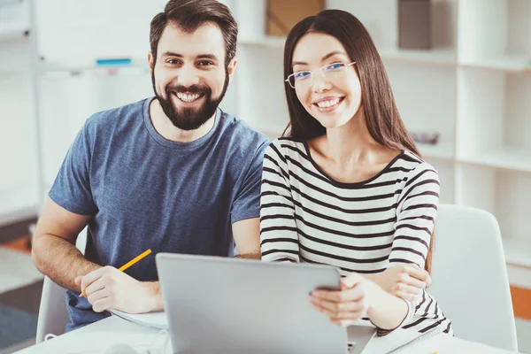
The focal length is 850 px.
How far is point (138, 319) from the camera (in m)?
1.607
